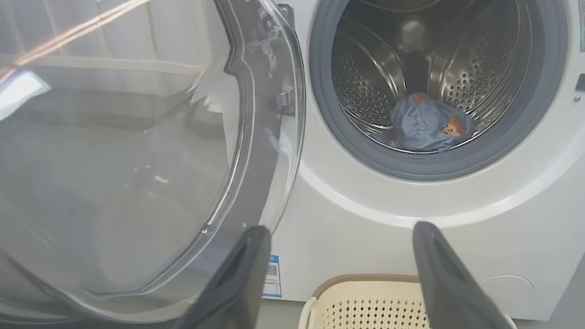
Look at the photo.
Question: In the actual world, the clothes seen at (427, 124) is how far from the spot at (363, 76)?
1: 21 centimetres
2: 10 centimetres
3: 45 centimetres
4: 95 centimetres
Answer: 1

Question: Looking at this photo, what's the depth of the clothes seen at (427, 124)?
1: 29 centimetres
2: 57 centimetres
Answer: 2

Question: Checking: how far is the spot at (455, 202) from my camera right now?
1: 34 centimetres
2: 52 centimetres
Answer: 2

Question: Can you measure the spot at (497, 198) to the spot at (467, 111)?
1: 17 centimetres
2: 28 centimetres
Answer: 1

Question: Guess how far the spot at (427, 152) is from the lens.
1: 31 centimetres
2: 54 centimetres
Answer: 2

